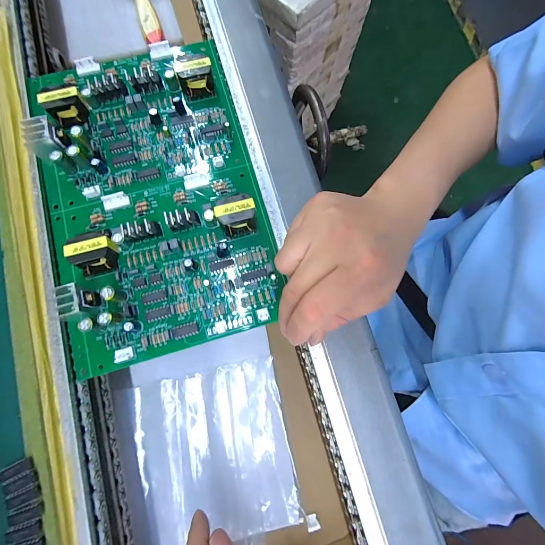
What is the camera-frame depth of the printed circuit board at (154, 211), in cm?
24.0
